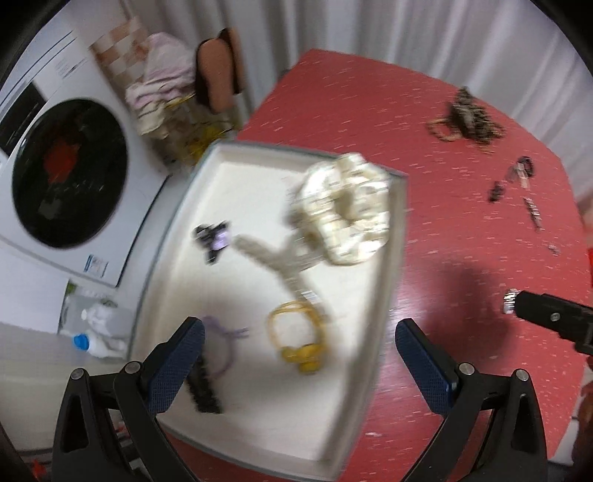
* **the red table at x=463, y=259 z-depth (metres):** 0.205
* **the white tray at x=392, y=237 z-depth (metres):** 0.199
* **the black barrette at x=202, y=389 z-depth (metres):** 0.165
* **the spot at pixel x=308, y=197 z-depth (metres):** 0.177
* **the cream dotted scrunchie at x=348, y=207 z-depth (metres):** 0.187
* **the spot at pixel x=327, y=409 z-depth (metres):** 0.166
* **the spot at pixel x=346, y=189 depth (from camera) (metres):** 0.188
* **the spot at pixel x=384, y=135 observed depth (metres):** 0.264
